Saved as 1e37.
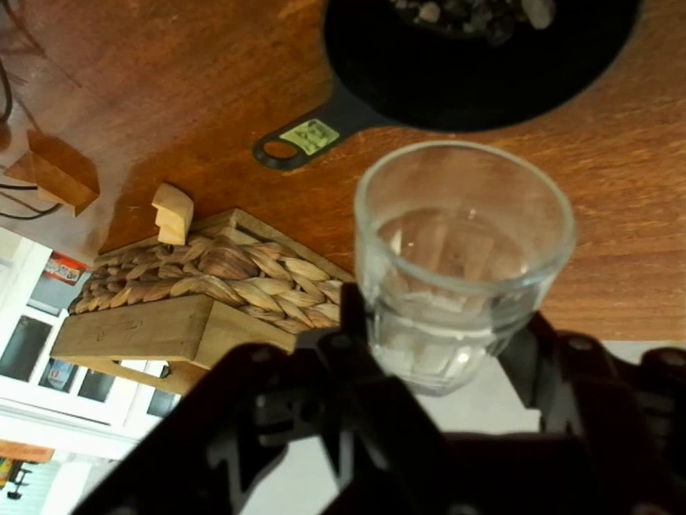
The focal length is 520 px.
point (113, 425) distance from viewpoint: 1822mm
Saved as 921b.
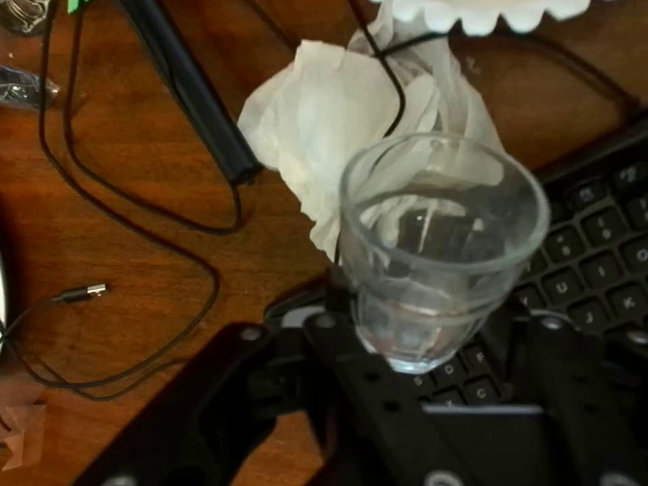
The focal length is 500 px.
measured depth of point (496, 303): 138mm
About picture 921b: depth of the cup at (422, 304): 126mm
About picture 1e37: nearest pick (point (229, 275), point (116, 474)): Point (116, 474)
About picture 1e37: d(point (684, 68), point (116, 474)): 220mm
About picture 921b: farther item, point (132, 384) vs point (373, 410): Point (132, 384)
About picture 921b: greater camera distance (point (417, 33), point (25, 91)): Point (25, 91)
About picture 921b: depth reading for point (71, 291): 365mm
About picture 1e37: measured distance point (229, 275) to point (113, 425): 1714mm
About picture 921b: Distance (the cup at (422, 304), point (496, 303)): 26mm
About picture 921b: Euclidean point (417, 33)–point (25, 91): 274mm
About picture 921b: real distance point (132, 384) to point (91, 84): 223mm
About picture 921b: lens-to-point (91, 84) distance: 345mm
